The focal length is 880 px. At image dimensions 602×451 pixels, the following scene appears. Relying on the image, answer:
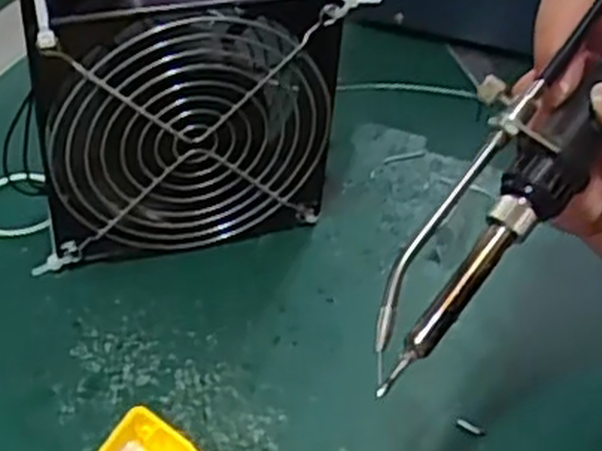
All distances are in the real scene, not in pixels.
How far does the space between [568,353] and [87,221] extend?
203 millimetres

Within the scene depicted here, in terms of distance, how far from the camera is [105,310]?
0.366 metres

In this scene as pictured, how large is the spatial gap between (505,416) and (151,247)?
0.526ft

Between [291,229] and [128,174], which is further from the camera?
[291,229]

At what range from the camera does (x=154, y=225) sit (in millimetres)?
374

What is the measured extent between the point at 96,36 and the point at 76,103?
28 millimetres

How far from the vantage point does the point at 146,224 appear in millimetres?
372

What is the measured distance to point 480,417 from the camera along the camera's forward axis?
341 millimetres

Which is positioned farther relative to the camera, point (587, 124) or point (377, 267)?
point (377, 267)

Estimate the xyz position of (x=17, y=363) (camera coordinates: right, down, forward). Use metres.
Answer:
(-0.111, 0.054, 0.342)

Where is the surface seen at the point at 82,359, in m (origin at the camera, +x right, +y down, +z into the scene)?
(-0.086, 0.052, 0.347)

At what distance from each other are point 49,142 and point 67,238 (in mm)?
55

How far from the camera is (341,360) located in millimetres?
355

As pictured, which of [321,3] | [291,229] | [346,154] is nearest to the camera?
[321,3]

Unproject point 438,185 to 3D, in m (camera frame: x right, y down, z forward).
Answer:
(0.067, -0.020, 0.431)

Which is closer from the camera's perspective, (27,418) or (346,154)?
(27,418)

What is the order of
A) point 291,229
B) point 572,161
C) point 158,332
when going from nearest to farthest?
point 572,161
point 158,332
point 291,229

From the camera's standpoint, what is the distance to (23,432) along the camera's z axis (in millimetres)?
323

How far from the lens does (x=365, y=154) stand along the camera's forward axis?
449mm

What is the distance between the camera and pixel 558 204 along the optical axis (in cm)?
26.0

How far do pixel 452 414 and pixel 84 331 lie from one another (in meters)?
0.148

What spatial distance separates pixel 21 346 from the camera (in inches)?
13.69
